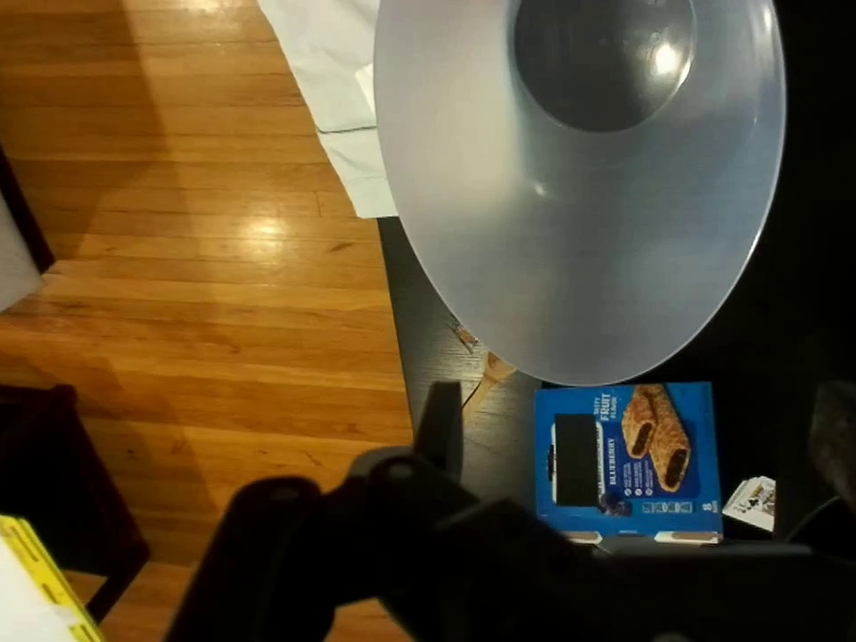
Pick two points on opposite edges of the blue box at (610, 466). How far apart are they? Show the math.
Physical size ≈ 19.7 cm
Opposite edges: (535, 469), (716, 462)
Size in the image = sqrt((716 - 535)^2 + (469 - 462)^2) = 181 px
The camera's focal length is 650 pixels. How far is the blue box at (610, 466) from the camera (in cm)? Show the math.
Depth = focal length * physical size / size in the image = 650 * 19.7 / 181 = 70.7 cm
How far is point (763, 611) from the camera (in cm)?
8.5
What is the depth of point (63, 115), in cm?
153.0
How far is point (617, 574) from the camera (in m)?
0.083
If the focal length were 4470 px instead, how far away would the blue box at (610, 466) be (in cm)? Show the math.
Depth = focal length * physical size / size in the image = 4470 * 19.7 / 181 = 486.5 cm
